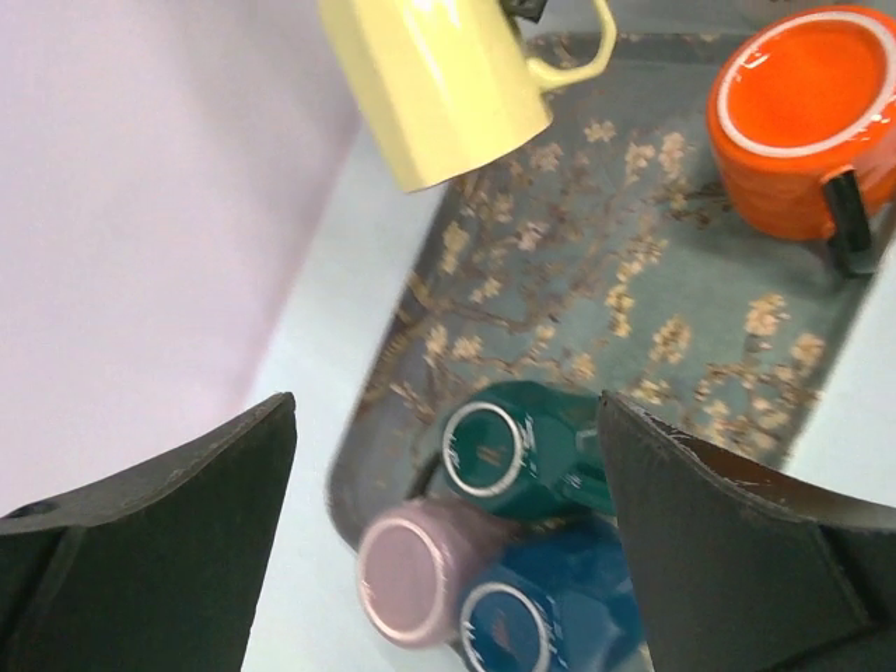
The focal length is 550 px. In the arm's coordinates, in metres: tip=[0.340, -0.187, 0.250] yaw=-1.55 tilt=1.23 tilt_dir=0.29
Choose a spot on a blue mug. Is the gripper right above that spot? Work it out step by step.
Blue mug: pixel (549, 609)
Spot straight below the gripper: (684, 447)
Gap right in the picture ≈ -0.038 m
Gap up in the picture ≈ -0.076 m
Picture right, in the arm's axes = (cos(yaw), sin(yaw)) = (cos(-1.55), sin(-1.55)) = (0.021, -1.000)
Picture up, in the arm's axes = (-sin(yaw), cos(yaw)) = (1.000, 0.021)
Move = gap right * picture right + gap up * picture up = -0.038 * (0.021, -1.000) + (-0.076) * (1.000, 0.021) = (-0.077, 0.036) m
Goal = tip + move = (0.340, -0.187) + (-0.077, 0.036) = (0.263, -0.151) m
Distance to move = sqrt((-0.077)^2 + 0.036^2) = 0.085 m
Lined up (within 0.02 m)? 0.085 >= 0.02, so no
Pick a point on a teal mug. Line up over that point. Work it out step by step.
Teal mug: pixel (521, 451)
Spot straight below the gripper: (684, 447)
Gap right in the picture ≈ -0.047 m
Gap up in the picture ≈ -0.005 m
Picture right, in the arm's axes = (cos(yaw), sin(yaw)) = (cos(-1.55), sin(-1.55)) = (0.021, -1.000)
Picture up, in the arm's axes = (-sin(yaw), cos(yaw)) = (1.000, 0.021)
Move = gap right * picture right + gap up * picture up = -0.047 * (0.021, -1.000) + (-0.005) * (1.000, 0.021) = (-0.006, 0.047) m
Goal = tip + move = (0.340, -0.187) + (-0.006, 0.047) = (0.334, -0.140) m
Distance to move = sqrt((-0.006)^2 + 0.047^2) = 0.047 m
Lined up before moving (within 0.02 m)? 0.047 >= 0.02, so no
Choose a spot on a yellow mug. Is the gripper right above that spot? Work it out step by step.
Yellow mug: pixel (445, 84)
Spot straight below the gripper: (684, 447)
Gap right in the picture ≈ -0.019 m
Gap up in the picture ≈ 0.130 m
Picture right, in the arm's axes = (cos(yaw), sin(yaw)) = (cos(-1.55), sin(-1.55)) = (0.021, -1.000)
Picture up, in the arm's axes = (-sin(yaw), cos(yaw)) = (1.000, 0.021)
Move = gap right * picture right + gap up * picture up = -0.019 * (0.021, -1.000) + 0.130 * (1.000, 0.021) = (0.130, 0.022) m
Goal = tip + move = (0.340, -0.187) + (0.130, 0.022) = (0.470, -0.165) m
Distance to move = sqrt(0.130^2 + 0.022^2) = 0.132 m
Lined up (within 0.02 m)? 0.132 >= 0.02, so no
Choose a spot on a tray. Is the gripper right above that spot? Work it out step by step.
Tray: pixel (592, 262)
Spot straight below the gripper: (684, 447)
Gap right in the picture ≈ -0.046 m
Gap up in the picture ≈ 0.130 m
Picture right, in the arm's axes = (cos(yaw), sin(yaw)) = (cos(-1.55), sin(-1.55)) = (0.021, -1.000)
Picture up, in the arm's axes = (-sin(yaw), cos(yaw)) = (1.000, 0.021)
Move = gap right * picture right + gap up * picture up = -0.046 * (0.021, -1.000) + 0.130 * (1.000, 0.021) = (0.129, 0.049) m
Goal = tip + move = (0.340, -0.187) + (0.129, 0.049) = (0.469, -0.138) m
Distance to move = sqrt(0.129^2 + 0.049^2) = 0.138 m
Lined up (within 0.02 m)? 0.138 >= 0.02, so no
